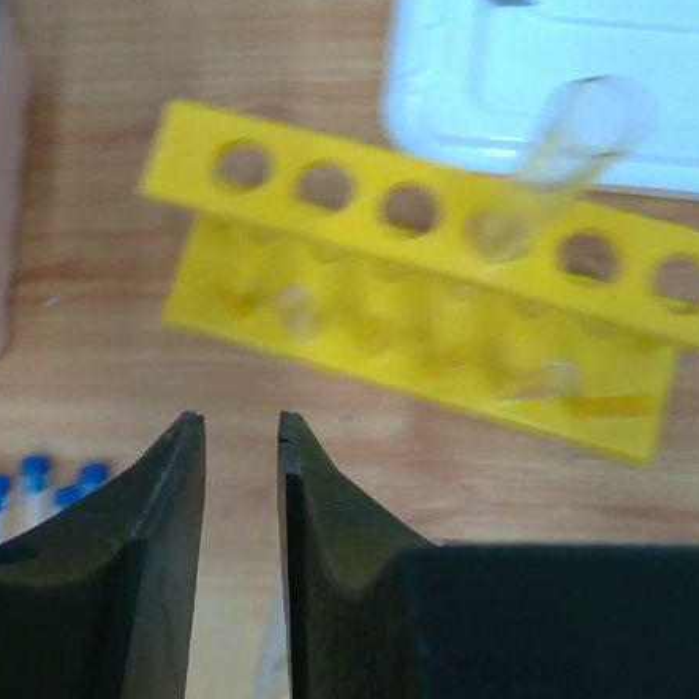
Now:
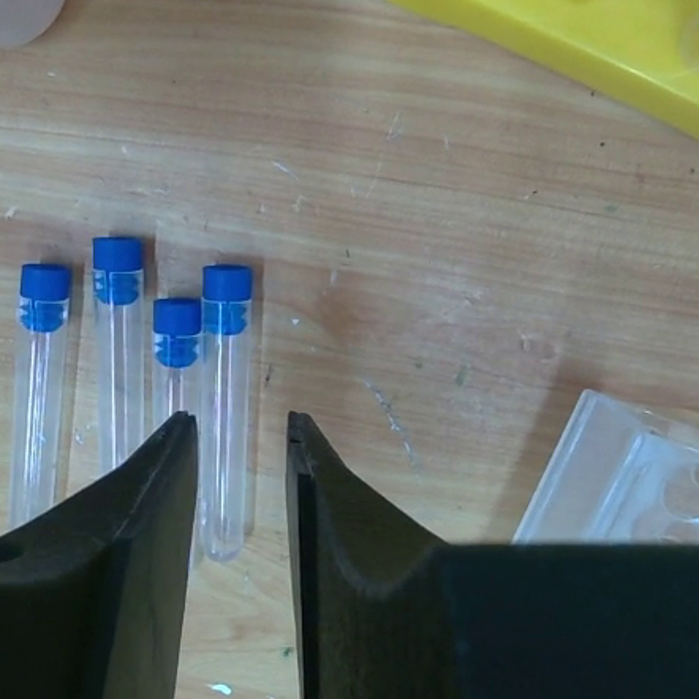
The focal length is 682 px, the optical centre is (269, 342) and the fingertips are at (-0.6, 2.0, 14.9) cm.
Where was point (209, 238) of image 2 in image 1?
[83, 452]
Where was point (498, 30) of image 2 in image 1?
[210, 334]
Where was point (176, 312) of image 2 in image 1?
[65, 493]
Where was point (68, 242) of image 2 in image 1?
[7, 464]
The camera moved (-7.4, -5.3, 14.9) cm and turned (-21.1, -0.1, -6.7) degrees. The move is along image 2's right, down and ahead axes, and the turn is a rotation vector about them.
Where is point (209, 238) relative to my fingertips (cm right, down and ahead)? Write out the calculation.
Match in image 1: (83, 452)
Lens distortion: small
Without the rotation = (83, 452) rotated by (21.1, 0.1, 6.7) degrees = (85, 175)
Parallax in x = 85 - 209 = -124 px
Pixels from centre = 85 - 269 = -184 px
Depth = (focal length * move right - pixels from centre * move ahead) / parallax = (682 * (-7.4) - (-184) * 14.9) / (-124) = (-5046.8 - (-2741.6)) / (-124) = -2305.2 / (-124) = 18.6 cm
Right of the camera = (x - centre x) * depth / focal length = (209 - 269) * 18.6 / 682 = -1.6 cm
Down from the camera = (y - centre y) * depth / focal length = (238 - 342) * 18.6 / 682 = -2.8 cm
From the fingertips = (right, down, depth) - fingertips = (-1.6, -2.8, 18.6) - (-0.6, 2.0, 14.9) = (-1.0, -4.8, 3.7) cm
Between the fingers? no
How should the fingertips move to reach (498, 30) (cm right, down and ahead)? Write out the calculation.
Match in image 1: (210, 334)
Lens distortion: small
Without the rotation = (210, 334) rotated by (21.1, 0.1, 6.7) degrees = (224, 63)
Parallax in x = 224 - 498 = -274 px
Pixels from centre = 224 - 269 = -45 px
Depth = (focal length * move right - pixels from centre * move ahead) / parallax = (682 * (-7.4) - (-45) * 14.9) / (-274) = (-5046.8 - (-670.5)) / (-274) = -4376.3 / (-274) = 16.0 cm
Right of the camera = (x - centre x) * depth / focal length = (498 - 269) * 16.0 / 682 = 5.4 cm
Down from the camera = (y - centre y) * depth / focal length = (30 - 342) * 16.0 / 682 = -7.3 cm
From the fingertips = (right, down, depth) - fingertips = (5.4, -7.3, 16.0) - (-0.6, 2.0, 14.9) = (6.0, -9.3, 1.1) cm
Between the fingers? no
